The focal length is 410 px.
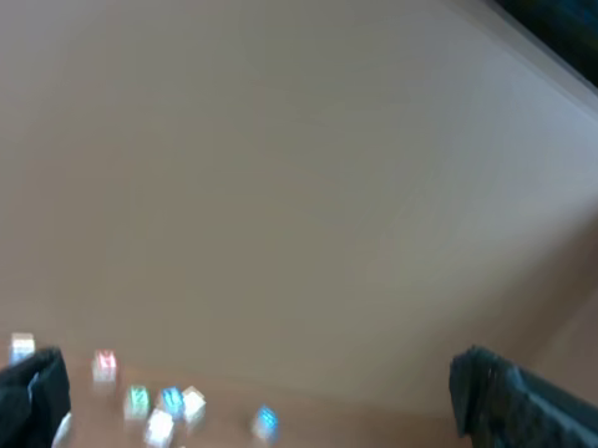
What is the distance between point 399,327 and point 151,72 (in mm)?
662

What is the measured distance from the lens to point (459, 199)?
75.2 centimetres

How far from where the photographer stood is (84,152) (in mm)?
524

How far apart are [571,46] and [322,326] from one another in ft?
5.348

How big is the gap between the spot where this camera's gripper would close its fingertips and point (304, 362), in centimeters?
75.5

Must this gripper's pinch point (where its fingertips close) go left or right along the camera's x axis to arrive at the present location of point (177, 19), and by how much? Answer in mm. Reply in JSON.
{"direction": "left", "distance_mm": 144}

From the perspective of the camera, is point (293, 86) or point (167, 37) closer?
point (167, 37)

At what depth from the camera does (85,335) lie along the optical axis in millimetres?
637

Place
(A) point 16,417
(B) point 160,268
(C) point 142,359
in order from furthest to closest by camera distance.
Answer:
(C) point 142,359, (B) point 160,268, (A) point 16,417

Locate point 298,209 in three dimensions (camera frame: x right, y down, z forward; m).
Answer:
(-0.002, -0.023, 0.661)

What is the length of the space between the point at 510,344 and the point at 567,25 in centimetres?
134.9

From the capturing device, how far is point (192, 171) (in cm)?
58.1

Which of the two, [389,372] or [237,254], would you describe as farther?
[389,372]

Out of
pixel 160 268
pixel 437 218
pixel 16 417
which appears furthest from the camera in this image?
pixel 437 218

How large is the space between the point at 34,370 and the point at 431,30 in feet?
2.161

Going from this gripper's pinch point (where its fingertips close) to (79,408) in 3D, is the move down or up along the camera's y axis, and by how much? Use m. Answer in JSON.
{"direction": "down", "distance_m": 0.239}

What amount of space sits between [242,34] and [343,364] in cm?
64.7

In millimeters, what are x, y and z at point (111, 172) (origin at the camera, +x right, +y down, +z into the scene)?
(-263, -72, 546)

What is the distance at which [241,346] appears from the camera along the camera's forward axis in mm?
744

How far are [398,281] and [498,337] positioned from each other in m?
0.348

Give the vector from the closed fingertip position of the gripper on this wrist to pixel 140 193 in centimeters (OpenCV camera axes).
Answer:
(-22.2, -7.8, 47.6)

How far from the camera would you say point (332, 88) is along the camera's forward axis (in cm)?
59.4

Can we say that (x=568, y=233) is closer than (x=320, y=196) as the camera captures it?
No

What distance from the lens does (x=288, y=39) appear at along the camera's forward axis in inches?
21.52

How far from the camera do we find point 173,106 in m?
0.536

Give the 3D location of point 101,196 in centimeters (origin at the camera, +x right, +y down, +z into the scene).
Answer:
(-28.1, -4.0, 55.4)

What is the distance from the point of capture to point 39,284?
1.898 feet
